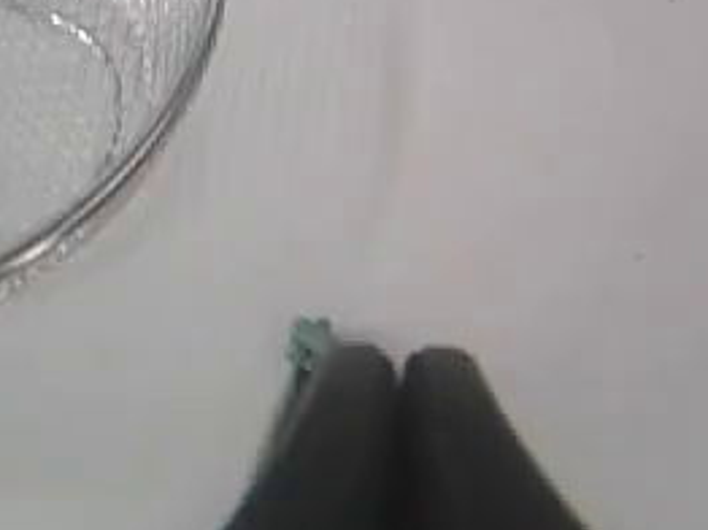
- the spot at pixel (641, 193) depth value: 37.2 centimeters
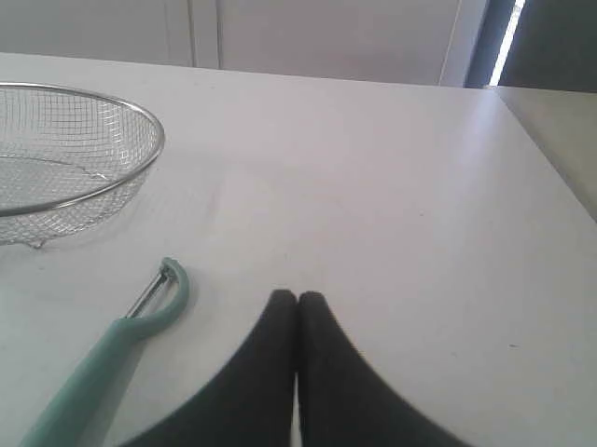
- the spot at pixel (594, 131) depth value: 59.2 centimeters
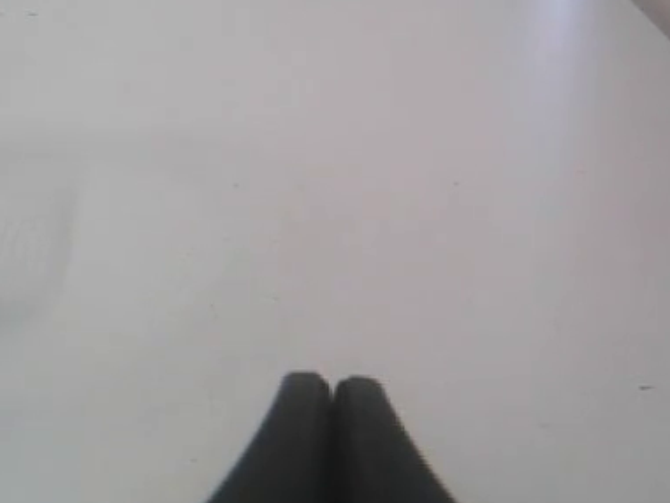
- the spot at pixel (604, 67) depth value: 51.1 centimeters
